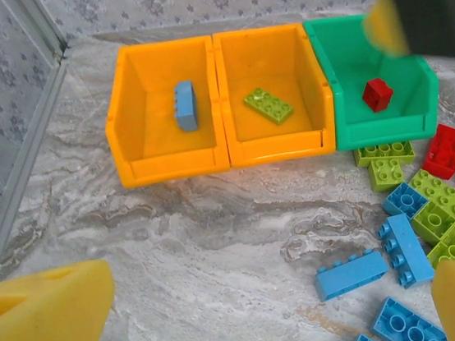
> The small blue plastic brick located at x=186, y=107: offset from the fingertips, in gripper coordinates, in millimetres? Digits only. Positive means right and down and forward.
-106, 46, 323
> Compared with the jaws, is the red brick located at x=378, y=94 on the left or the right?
right
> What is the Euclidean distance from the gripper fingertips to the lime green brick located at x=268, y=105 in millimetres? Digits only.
353
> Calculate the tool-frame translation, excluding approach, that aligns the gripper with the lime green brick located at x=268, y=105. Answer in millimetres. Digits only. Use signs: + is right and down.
-3, 51
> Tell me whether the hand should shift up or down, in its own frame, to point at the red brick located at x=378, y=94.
down
